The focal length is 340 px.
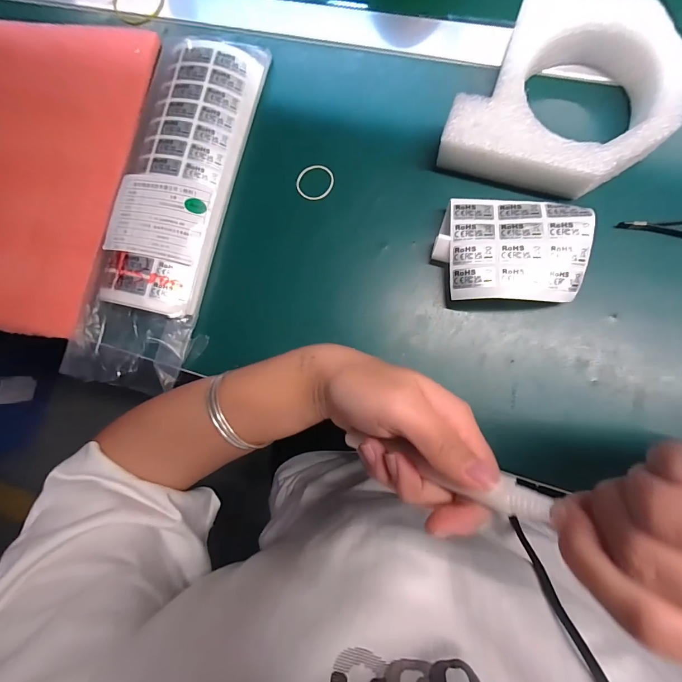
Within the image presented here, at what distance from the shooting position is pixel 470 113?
0.27 metres

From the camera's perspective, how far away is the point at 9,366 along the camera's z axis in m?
1.03

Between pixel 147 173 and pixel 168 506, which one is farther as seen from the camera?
pixel 147 173

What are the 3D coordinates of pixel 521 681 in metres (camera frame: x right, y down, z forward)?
(0.088, 0.166, 0.165)

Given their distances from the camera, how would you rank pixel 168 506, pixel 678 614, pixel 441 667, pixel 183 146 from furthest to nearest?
pixel 183 146 → pixel 168 506 → pixel 441 667 → pixel 678 614

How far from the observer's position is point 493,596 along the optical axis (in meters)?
0.20

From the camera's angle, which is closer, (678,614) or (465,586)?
(678,614)

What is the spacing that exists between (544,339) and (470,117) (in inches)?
7.53

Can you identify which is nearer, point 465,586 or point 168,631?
point 168,631

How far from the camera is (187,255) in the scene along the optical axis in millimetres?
313

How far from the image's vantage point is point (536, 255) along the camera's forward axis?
0.849 ft

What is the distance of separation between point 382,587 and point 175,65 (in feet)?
1.54

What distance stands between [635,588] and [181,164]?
1.306ft

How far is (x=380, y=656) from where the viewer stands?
6.81 inches

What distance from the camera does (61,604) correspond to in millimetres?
166

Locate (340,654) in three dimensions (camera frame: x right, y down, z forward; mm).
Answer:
(0, 157, 169)

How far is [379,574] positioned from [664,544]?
0.499ft

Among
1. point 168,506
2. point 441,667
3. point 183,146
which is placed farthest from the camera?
point 183,146

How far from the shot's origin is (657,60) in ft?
0.84

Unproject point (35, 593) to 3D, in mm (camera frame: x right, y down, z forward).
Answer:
(-153, 126, 169)

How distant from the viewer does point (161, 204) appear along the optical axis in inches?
12.09

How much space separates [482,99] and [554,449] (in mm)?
285

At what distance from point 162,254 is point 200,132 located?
120mm
